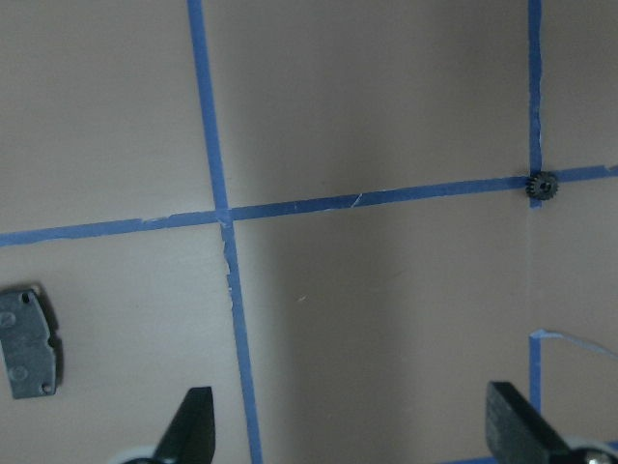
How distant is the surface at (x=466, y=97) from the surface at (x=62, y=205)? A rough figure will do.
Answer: 29 cm
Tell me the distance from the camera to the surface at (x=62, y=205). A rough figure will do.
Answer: 31 cm
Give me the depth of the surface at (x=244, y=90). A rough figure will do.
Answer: 30 cm
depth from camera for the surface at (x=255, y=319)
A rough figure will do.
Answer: 33 cm
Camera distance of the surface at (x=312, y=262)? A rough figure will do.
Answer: 32 cm
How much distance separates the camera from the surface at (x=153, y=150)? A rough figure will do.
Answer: 30 cm
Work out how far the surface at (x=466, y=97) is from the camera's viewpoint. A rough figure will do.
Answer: 30 cm
